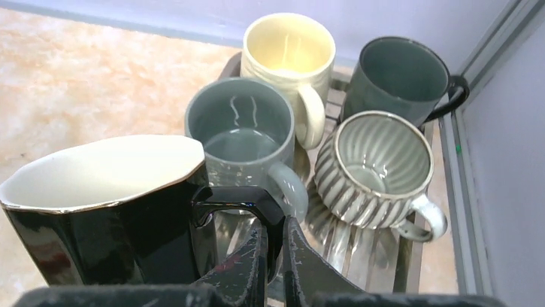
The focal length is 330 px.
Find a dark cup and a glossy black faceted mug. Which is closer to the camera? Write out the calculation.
Dark cup: at (402, 80), depth ≈ 34.5 cm
Glossy black faceted mug: at (110, 203), depth ≈ 11.4 cm
Compare the depths: 11.4 < 34.5
Closer to the camera: glossy black faceted mug
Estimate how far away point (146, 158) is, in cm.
16.3
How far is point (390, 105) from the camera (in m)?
0.296
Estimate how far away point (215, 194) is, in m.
0.142
